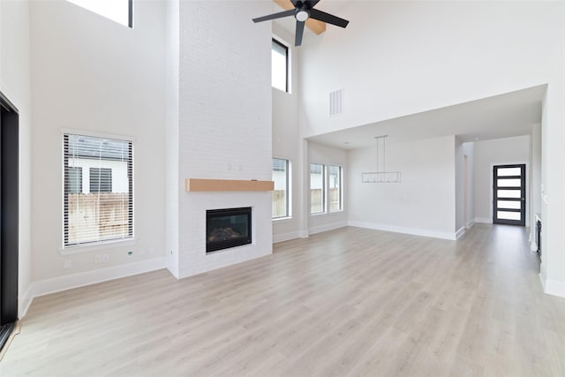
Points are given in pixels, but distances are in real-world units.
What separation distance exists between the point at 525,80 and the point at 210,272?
5566 mm

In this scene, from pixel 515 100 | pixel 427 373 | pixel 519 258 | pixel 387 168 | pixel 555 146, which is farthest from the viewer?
pixel 387 168

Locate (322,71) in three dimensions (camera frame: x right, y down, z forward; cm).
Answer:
(104, -302, 593)

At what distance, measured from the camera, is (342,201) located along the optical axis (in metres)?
8.27

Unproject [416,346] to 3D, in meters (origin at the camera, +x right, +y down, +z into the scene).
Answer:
(1.20, 1.42, 2.06)

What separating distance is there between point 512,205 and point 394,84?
8160 millimetres

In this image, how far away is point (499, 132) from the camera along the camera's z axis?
19.3 ft

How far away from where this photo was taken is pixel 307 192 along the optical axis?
6629mm

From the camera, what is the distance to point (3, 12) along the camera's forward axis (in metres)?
2.16

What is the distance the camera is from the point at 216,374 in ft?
5.73

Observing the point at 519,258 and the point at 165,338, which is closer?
the point at 165,338

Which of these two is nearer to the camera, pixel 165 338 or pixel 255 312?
pixel 165 338

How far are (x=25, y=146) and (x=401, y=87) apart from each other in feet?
19.4

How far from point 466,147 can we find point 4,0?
10970mm

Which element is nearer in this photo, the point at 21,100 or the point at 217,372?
the point at 217,372

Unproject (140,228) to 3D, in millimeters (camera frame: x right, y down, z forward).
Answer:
(-2387, 669, 3854)

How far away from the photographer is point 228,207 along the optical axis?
4.26 meters

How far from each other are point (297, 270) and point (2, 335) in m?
3.40

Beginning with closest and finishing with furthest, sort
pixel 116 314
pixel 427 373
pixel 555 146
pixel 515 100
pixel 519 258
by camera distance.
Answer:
pixel 427 373
pixel 116 314
pixel 555 146
pixel 515 100
pixel 519 258

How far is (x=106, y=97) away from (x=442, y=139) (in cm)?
770

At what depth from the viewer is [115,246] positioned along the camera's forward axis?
3613 mm

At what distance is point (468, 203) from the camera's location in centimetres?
819

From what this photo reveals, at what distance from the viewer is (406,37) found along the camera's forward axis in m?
4.41
